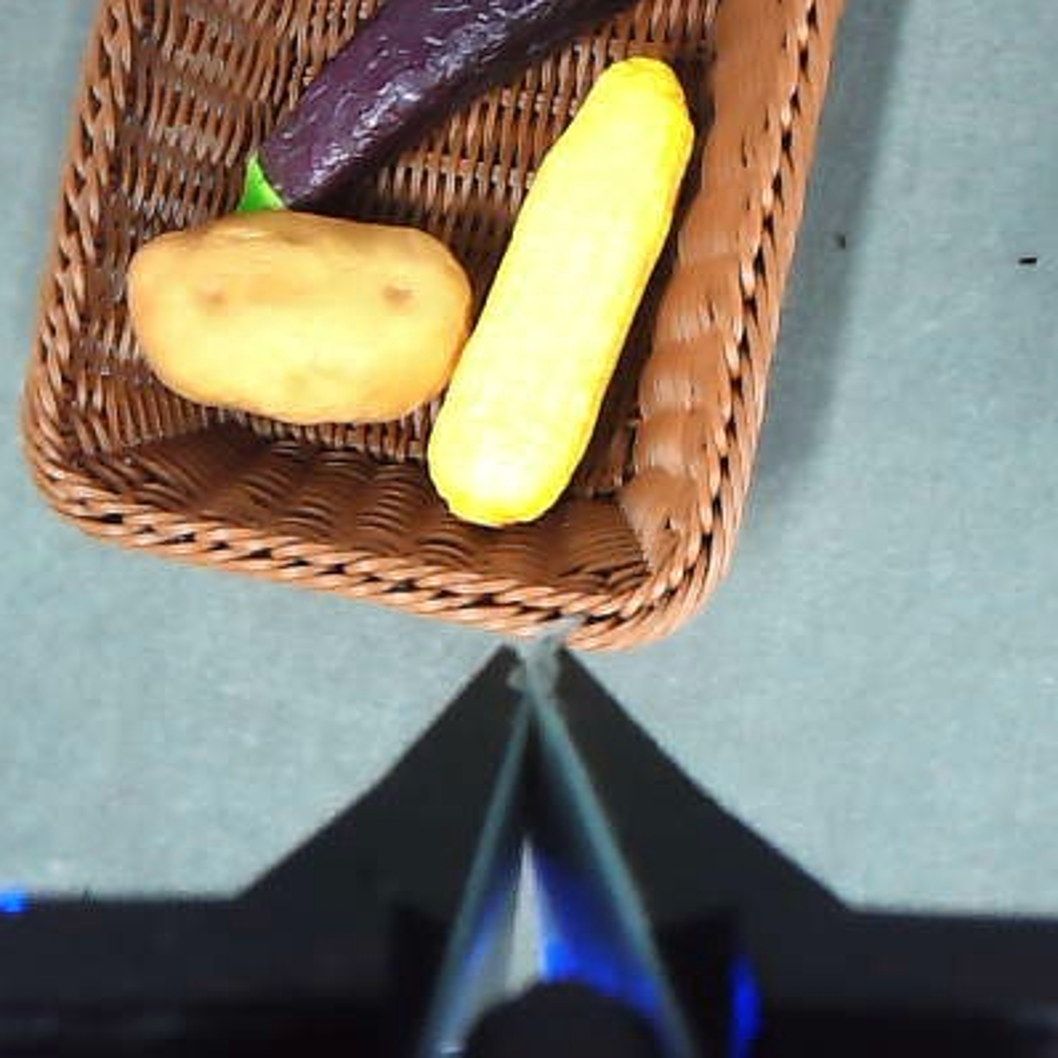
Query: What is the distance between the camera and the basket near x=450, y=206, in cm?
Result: Depth: 36.3 cm.
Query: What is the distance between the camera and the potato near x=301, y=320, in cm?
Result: Depth: 30.6 cm.
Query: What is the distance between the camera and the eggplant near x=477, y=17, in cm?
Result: Depth: 32.7 cm.
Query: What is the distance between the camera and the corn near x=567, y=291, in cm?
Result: Depth: 31.5 cm.
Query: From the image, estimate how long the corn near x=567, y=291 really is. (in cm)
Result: Around 13.5 cm, longest side.
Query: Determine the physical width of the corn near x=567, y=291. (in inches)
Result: roughly 1.5 in
